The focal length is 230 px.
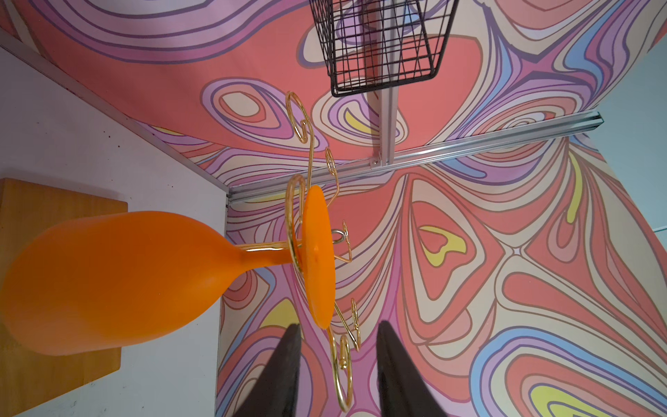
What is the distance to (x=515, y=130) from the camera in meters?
0.59

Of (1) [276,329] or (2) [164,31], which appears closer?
(2) [164,31]

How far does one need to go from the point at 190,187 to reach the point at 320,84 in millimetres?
346

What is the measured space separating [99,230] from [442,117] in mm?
584

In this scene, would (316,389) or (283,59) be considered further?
(316,389)

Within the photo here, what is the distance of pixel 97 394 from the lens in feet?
0.97

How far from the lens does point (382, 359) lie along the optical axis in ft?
0.27

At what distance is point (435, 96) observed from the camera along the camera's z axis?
1.558 ft

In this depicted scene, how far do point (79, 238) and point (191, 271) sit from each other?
0.06 metres

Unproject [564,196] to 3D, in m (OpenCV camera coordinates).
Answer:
(0.522, -0.017, 0.530)

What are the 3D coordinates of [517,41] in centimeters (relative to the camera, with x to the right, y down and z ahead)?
(30.9, -26.1, 39.5)

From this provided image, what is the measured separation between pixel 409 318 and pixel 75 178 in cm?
60.6

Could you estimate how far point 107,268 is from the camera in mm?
120

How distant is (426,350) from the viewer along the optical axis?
0.48 m

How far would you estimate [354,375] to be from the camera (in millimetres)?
492

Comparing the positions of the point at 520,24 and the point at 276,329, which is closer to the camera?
the point at 520,24

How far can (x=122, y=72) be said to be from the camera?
0.35 m

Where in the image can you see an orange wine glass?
[108,281]
